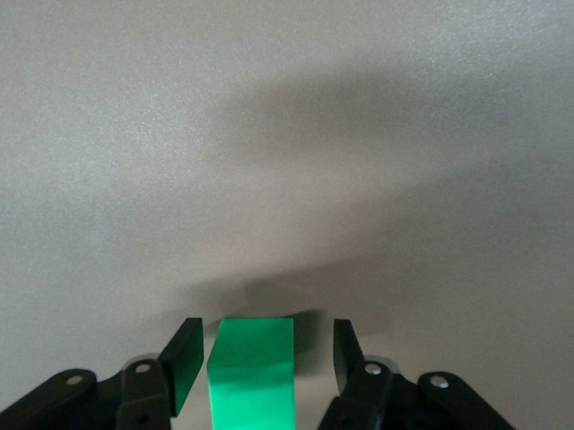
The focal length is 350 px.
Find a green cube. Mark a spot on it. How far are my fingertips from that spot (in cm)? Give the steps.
Where the fingertips would meet: pixel (267, 350), depth ≈ 16.4 cm
Green cube: pixel (251, 372), depth ≈ 12.9 cm
Forward = object depth - fingertip depth = 12.9 - 16.4 = -3.5 cm
Right of the fingertips ≈ -0.4 cm
Down from the fingertips ≈ -0.5 cm
Straight-line distance = sqrt(forward^2 + right^2 + down^2) = sqrt((-3.5)^2 + (-0.4)^2 + (-0.5)^2) = 3.6 cm
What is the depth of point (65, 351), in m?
0.177
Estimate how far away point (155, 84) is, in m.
0.144
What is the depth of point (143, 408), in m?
0.087
